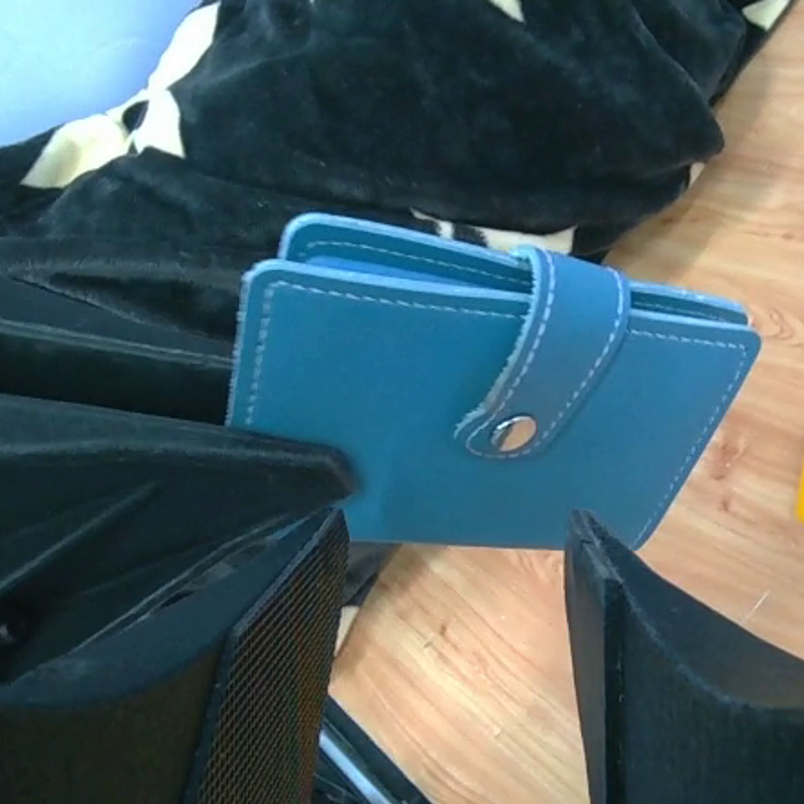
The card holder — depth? approximately 0.142 m
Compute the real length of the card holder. approximately 0.097 m
